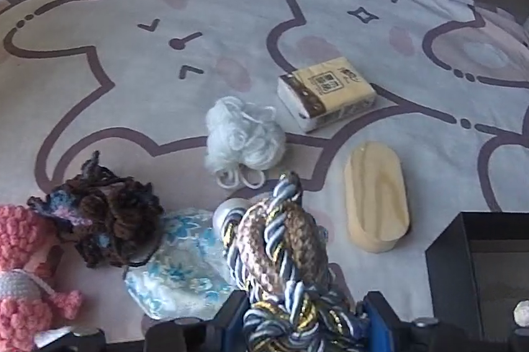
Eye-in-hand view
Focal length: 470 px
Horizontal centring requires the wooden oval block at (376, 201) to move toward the left.
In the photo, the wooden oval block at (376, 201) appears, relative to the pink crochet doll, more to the right.
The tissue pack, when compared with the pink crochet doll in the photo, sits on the right.
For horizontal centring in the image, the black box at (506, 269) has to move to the left.
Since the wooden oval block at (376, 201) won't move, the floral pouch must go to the right in the image to meet it.
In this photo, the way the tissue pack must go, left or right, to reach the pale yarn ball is left.
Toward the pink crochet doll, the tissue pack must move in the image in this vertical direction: down.
